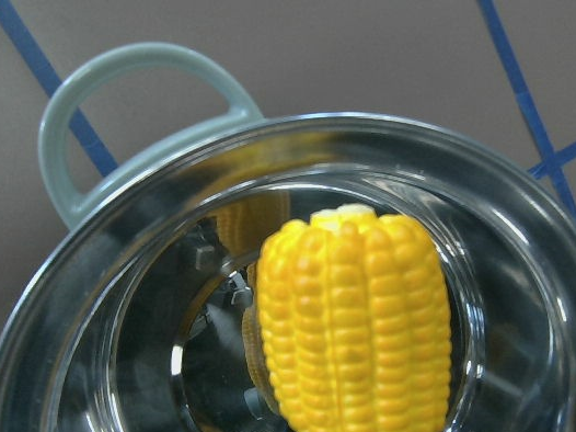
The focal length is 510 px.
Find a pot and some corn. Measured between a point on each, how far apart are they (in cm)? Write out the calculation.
Pot: at (123, 402), depth ≈ 24.6 cm
Corn: at (354, 307), depth ≈ 11.5 cm
Difference across the image ≈ 11.9 cm
Depth difference = 24.6 - 11.5 = 13.1 cm
Total distance = √(difference across the image² + depth difference²) = √(11.9² + 13.1²) = 17.7 cm
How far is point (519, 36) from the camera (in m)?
0.32
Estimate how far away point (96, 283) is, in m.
0.17
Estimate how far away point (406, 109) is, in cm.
30.7
